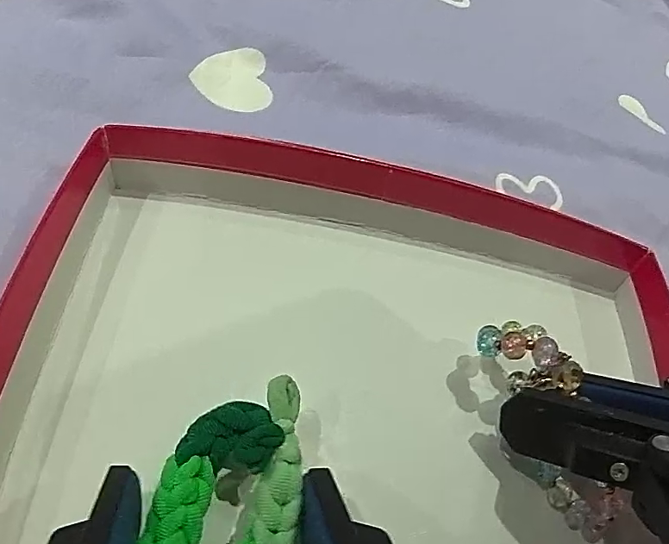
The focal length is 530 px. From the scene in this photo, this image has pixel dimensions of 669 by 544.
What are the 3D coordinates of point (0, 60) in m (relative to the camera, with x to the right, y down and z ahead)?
(-0.134, -0.096, 0.181)

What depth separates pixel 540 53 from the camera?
274mm

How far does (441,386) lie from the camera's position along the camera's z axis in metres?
0.16

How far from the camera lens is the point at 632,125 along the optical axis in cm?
27.2

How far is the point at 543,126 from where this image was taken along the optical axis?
0.802 ft

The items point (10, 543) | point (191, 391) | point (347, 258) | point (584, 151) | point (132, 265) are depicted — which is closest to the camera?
point (10, 543)

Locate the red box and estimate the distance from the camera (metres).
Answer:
(3, 334), 0.112 metres

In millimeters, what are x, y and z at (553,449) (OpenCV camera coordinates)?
(60, 43, 126)

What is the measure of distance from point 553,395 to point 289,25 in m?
0.20

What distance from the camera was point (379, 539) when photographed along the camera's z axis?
0.294 ft

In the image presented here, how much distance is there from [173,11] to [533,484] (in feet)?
0.78

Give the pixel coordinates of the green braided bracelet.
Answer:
(218,540)

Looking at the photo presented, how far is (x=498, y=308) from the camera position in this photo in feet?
0.59

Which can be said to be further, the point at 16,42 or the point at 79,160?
the point at 16,42

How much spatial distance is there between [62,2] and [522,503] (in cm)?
27.1

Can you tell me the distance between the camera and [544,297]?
0.19m

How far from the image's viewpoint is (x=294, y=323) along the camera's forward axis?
0.517ft

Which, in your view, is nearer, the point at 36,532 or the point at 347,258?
the point at 36,532

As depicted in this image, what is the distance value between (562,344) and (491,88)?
0.438 feet
